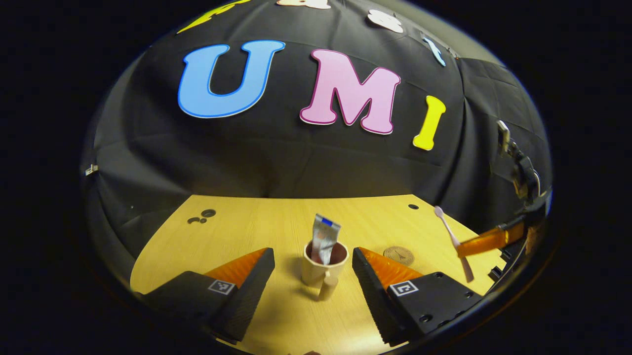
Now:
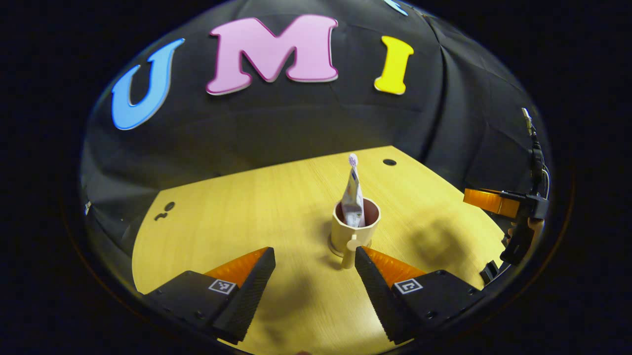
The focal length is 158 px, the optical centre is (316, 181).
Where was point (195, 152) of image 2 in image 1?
[260, 167]
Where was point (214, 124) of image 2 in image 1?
[291, 148]
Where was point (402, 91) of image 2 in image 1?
[430, 148]
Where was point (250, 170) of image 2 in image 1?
[303, 196]
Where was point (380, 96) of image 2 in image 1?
[414, 151]
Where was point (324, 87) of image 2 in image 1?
[380, 139]
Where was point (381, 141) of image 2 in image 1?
[406, 190]
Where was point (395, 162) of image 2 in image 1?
[417, 207]
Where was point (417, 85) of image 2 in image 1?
[439, 143]
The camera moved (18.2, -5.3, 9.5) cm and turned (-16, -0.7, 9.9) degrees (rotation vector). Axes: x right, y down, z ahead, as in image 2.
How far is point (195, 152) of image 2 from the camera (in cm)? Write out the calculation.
Match in image 1: (260, 167)
Lens distortion: too large to triangulate
Depth by eye ≈ 38.3 cm
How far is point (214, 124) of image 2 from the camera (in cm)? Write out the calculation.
Match in image 1: (291, 148)
Lens distortion: too large to triangulate
Depth by eye ≈ 35.1 cm
